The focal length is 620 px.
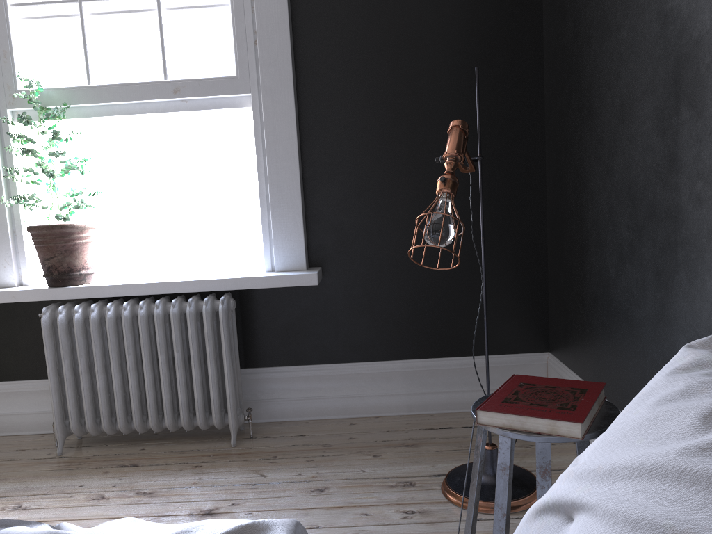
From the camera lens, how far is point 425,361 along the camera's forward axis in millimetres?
3666

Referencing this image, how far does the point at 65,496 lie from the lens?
2877 millimetres

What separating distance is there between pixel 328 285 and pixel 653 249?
73.5 inches

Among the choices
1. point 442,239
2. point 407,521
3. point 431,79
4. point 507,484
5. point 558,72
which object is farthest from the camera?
point 431,79

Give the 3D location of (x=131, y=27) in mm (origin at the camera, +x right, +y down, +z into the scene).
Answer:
(-1228, -1379, 3376)

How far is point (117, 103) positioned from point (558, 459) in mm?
2993

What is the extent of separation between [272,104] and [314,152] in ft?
1.17

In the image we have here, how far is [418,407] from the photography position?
3665 millimetres

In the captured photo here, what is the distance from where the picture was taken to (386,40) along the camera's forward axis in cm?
344

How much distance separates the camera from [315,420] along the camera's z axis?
3.68 metres

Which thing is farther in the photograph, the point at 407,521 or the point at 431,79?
the point at 431,79

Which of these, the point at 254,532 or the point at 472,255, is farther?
the point at 472,255

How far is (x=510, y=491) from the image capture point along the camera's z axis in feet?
6.65

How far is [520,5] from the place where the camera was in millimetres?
3405

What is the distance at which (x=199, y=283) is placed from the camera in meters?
3.34

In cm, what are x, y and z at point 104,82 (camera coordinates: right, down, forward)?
(-139, -109, 342)

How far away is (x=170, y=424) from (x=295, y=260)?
113 cm

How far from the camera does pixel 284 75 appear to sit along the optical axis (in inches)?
131

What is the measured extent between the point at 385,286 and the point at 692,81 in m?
2.03

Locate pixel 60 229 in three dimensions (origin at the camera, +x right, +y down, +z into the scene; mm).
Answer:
(-1569, -263, 3269)

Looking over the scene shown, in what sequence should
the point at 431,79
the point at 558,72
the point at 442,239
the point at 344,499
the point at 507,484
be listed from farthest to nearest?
the point at 431,79
the point at 558,72
the point at 344,499
the point at 442,239
the point at 507,484

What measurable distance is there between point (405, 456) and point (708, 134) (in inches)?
78.2

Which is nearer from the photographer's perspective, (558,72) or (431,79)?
(558,72)
